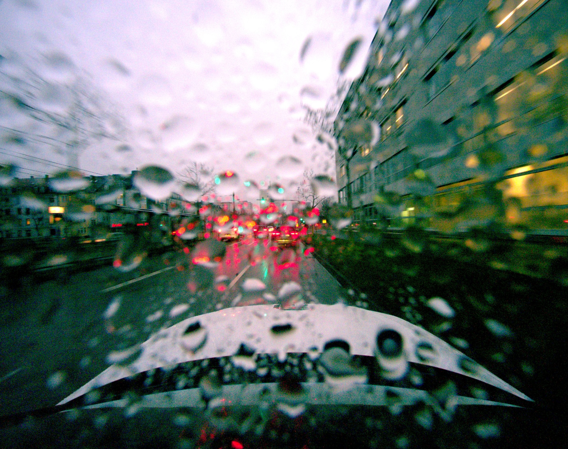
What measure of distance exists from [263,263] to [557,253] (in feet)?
37.0

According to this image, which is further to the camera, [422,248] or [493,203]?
[493,203]

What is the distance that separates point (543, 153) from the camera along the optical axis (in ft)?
25.4

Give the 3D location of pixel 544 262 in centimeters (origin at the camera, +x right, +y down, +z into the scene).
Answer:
(556, 84, 460)

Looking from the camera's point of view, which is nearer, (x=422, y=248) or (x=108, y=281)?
(x=108, y=281)

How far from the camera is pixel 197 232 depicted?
66.2 ft

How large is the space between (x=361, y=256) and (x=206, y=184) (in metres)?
19.2

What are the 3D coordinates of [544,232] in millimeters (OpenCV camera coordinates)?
(9624, 333, 7990)

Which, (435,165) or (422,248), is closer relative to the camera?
(422,248)

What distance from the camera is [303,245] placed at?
13054 millimetres

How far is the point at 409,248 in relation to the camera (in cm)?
826

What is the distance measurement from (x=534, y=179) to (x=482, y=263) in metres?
8.76

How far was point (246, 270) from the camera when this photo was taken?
7547 mm

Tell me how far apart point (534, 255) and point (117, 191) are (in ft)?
261

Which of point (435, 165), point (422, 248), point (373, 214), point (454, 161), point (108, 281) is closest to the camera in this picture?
point (108, 281)

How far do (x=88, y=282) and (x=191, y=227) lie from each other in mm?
14061

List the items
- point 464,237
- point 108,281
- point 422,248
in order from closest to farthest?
point 108,281
point 422,248
point 464,237

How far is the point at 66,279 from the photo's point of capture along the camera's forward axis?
21.2 ft

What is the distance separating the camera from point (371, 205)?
2406cm

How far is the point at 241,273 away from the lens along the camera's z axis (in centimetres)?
698

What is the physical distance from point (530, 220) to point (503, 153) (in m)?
3.01

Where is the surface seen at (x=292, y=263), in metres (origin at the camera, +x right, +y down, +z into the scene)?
(0.26, 2.45, 12.96)

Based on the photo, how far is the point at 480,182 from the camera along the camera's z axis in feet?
34.5
